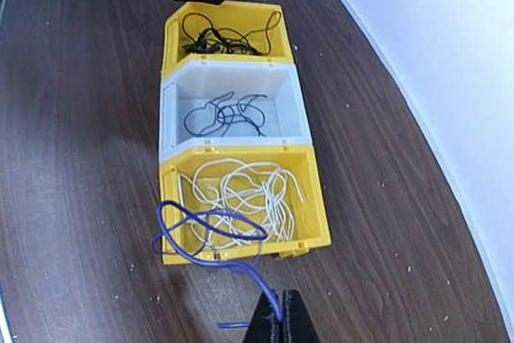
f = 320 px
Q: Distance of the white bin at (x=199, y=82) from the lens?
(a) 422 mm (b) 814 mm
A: (a)
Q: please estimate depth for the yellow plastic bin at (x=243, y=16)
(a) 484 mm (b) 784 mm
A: (a)
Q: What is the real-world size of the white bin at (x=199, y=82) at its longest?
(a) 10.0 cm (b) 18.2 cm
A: (b)
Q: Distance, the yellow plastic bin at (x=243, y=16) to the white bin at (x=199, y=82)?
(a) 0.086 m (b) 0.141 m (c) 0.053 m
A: (b)
